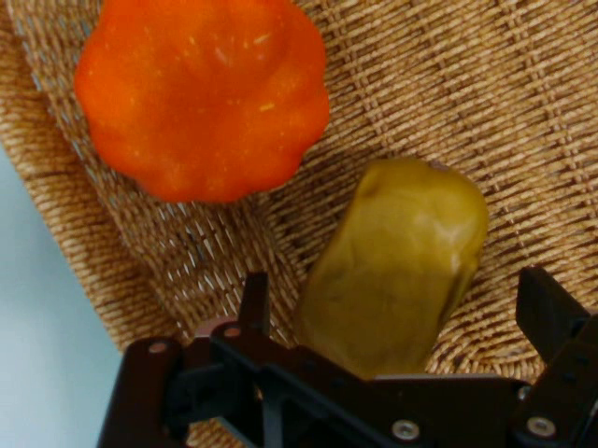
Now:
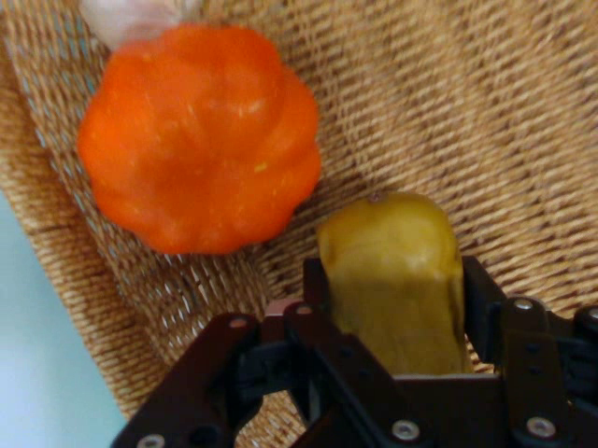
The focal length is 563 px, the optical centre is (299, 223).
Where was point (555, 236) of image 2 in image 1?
[575, 181]
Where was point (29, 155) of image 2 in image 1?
[24, 98]
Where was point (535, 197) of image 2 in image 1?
[554, 141]
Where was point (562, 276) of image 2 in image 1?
[582, 223]
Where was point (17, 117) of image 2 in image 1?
[11, 58]
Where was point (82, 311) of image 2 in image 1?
[83, 260]
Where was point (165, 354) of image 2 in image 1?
[171, 307]
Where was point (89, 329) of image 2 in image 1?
[90, 278]
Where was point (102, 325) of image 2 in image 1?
[104, 275]
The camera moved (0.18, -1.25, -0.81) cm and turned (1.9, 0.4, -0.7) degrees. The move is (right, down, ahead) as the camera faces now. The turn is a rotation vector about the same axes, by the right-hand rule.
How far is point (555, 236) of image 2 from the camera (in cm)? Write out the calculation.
Match in image 1: (575, 181)
Lens distortion: small
Corrected for the turn = (575, 181) rotated by (-1.9, -0.4, 0.7) degrees = (570, 203)
Parallax in y = 203 - 236 = -33 px
Pixels from centre = 203 - 223 = -20 px
Depth = (focal length * move down - pixels from centre * move ahead) / parallax = (563 * (-1.25) - (-20) * (-0.81)) / (-33) = (-703.75 - 16.2) / (-33) = -719.95 / (-33) = 21.8 cm
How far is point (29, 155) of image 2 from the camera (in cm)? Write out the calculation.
Match in image 1: (24, 98)
Lens distortion: small
Corrected for the turn = (24, 98) rotated by (-1.9, -0.4, 0.7) degrees = (22, 114)
Parallax in y = 114 - 155 = -41 px
Pixels from centre = 114 - 223 = -109 px
Depth = (focal length * move down - pixels from centre * move ahead) / parallax = (563 * (-1.25) - (-109) * (-0.81)) / (-41) = (-703.75 - 88.29) / (-41) = -792.04 / (-41) = 19.3 cm
